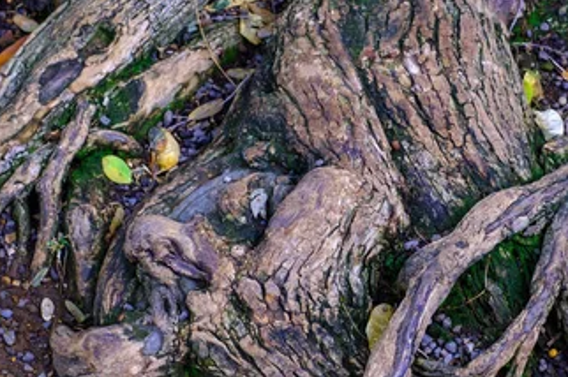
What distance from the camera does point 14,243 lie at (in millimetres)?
4108

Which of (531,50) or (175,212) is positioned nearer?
(175,212)

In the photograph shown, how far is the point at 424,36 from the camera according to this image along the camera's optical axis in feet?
13.6

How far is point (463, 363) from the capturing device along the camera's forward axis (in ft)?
12.0

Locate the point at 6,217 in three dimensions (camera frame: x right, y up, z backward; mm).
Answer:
(-1088, -118, -4142)

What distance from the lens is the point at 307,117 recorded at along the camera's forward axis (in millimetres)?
4007

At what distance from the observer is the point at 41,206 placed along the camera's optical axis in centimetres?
409

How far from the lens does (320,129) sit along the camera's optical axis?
397 centimetres

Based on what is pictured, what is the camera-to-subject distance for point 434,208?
392 centimetres

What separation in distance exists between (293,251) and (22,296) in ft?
3.68

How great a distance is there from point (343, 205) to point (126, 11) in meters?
1.40

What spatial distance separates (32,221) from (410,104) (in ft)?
5.15

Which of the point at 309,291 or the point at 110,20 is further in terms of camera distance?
the point at 110,20

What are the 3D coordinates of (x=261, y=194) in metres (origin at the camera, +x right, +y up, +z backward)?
(-0.08, -0.02, -3.84)

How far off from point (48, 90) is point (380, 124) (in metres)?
1.35

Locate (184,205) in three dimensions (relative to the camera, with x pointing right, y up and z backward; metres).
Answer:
(-0.37, -0.06, -3.89)

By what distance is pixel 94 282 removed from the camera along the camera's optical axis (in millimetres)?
3992

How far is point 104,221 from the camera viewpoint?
413 centimetres

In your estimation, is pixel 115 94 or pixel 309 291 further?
pixel 115 94

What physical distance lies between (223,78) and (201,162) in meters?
0.63

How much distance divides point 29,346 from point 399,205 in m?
1.47
